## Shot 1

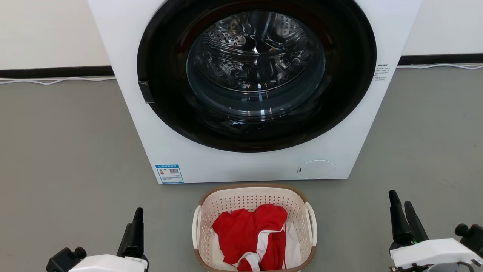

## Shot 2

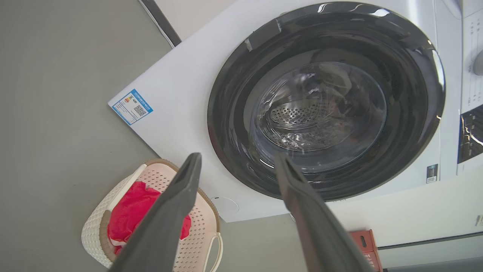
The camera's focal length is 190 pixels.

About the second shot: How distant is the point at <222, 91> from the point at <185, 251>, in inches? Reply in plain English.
They're about 17.3 inches apart.
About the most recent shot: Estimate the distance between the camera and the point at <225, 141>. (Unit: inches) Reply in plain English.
Approximately 18.3 inches.
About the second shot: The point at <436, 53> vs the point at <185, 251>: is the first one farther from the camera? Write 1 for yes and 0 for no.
0
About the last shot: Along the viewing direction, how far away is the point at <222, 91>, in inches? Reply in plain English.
About 15.8 inches.
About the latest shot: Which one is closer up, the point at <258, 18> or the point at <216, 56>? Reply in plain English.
Should be the point at <258, 18>.
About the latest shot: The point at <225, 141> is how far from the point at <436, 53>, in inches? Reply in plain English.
They're about 17.1 inches apart.
